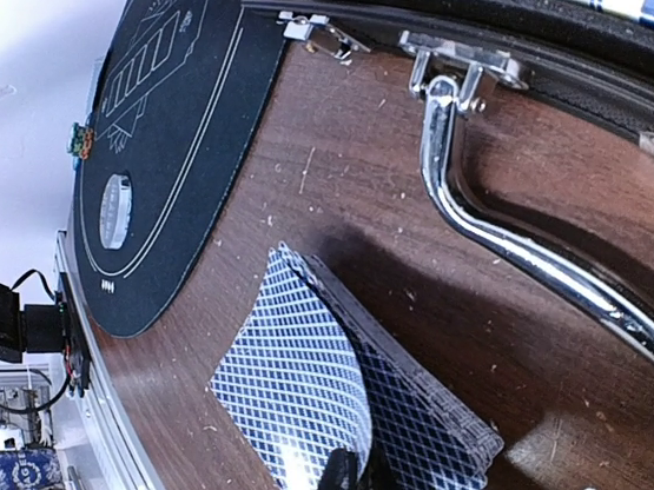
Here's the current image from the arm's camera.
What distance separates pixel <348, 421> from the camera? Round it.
0.09 m
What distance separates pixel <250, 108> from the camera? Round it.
0.18 m
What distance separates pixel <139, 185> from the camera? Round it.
0.27 m
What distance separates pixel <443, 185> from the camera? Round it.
0.10 m
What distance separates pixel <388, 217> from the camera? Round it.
0.12 m
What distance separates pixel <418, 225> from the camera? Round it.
0.11 m
